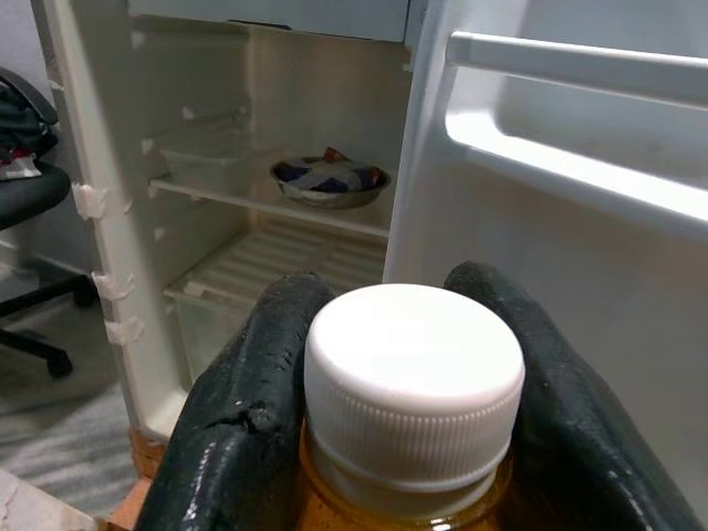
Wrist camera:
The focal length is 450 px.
ok so pixel (450, 126) and pixel (555, 48), which one is further away from the camera in this shot
Answer:
Pixel (450, 126).
ok so pixel (395, 316) and pixel (700, 152), which one is further away from the camera in this shot
Answer:
Pixel (700, 152).
ok so pixel (38, 436) and pixel (100, 243), which one is further away from the camera in this shot
Answer:
Pixel (38, 436).
Camera-to-pixel (141, 134) range?
Answer:
59.6 cm.
What distance separates pixel (100, 243) from pixel (395, 316)?
Answer:
62.2 cm.
Distance between pixel (38, 436) and pixel (141, 134) please
Answer:
81.3 cm.
distance from pixel (700, 152) to pixel (555, 48)?
Answer:
9.0 cm.
